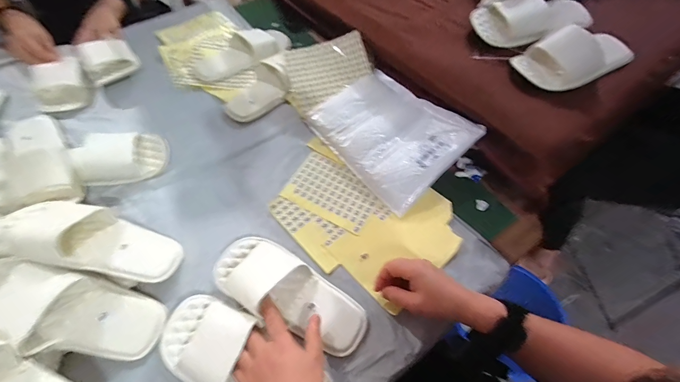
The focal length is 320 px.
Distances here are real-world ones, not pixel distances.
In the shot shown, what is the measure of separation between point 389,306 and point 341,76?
470mm

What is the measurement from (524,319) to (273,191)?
0.42 meters

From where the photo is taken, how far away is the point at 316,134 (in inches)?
24.77

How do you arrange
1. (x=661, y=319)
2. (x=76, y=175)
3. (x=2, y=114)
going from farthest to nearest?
(x=661, y=319) > (x=2, y=114) > (x=76, y=175)

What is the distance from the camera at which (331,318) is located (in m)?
0.45

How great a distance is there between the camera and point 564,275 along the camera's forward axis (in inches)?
43.58

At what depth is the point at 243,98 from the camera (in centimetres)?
67.2

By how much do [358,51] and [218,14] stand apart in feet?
1.38

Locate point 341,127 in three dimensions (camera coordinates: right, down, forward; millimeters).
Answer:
(4, -123, 623)

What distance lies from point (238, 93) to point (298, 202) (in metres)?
0.29

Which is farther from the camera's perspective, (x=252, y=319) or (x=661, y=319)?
(x=661, y=319)

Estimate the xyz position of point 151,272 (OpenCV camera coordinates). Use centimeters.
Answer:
(-26.9, 11.7, 46.0)

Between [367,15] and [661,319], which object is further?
[661,319]

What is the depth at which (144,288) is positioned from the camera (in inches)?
18.72

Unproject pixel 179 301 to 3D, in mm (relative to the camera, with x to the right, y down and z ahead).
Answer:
(-232, 160, 468)

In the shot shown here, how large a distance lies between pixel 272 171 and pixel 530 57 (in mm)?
503

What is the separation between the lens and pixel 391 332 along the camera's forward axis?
1.477 ft

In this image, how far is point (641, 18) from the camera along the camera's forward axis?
0.48 m

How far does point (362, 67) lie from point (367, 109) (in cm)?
11.5

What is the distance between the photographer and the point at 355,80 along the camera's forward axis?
0.67 metres

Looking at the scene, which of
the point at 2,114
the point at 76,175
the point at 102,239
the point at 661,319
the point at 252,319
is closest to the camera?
the point at 252,319

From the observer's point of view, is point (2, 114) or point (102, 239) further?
point (2, 114)

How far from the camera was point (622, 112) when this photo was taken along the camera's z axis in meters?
0.71
